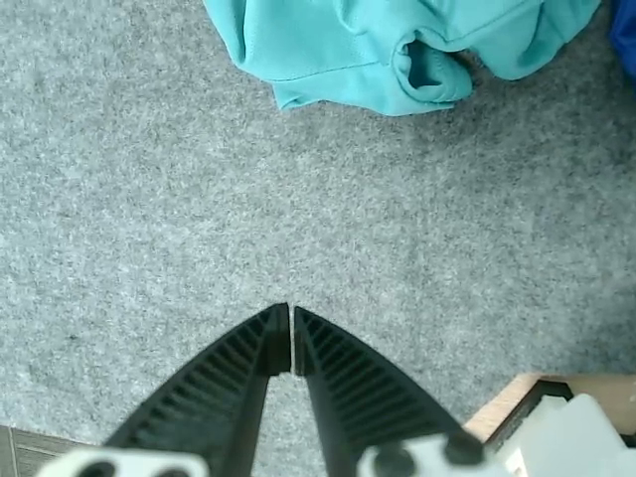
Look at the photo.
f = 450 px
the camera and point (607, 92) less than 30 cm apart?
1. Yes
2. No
1. Yes
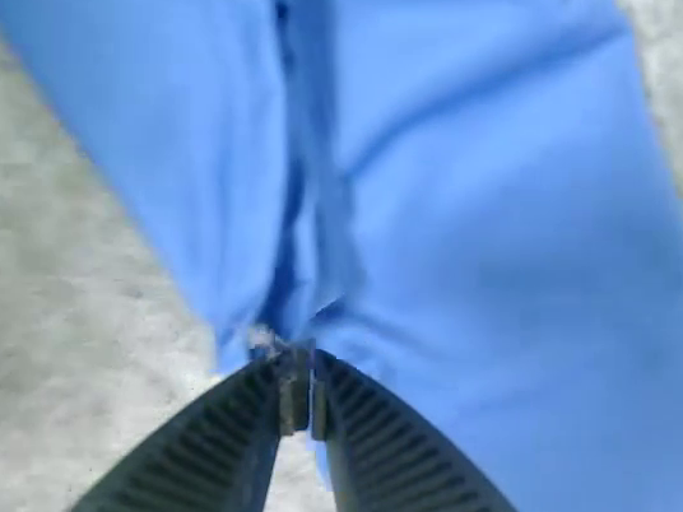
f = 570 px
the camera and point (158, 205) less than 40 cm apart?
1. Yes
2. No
1. Yes
